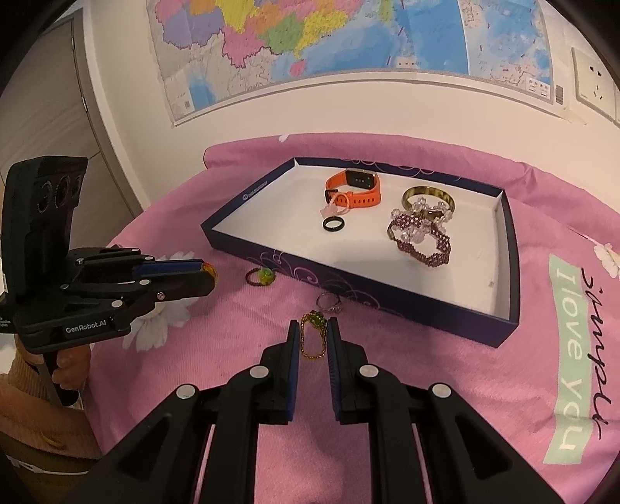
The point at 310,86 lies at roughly thirty-three centimetres from the camera.
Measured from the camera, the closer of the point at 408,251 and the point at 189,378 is the point at 189,378.
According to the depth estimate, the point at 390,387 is seven centimetres from the camera.
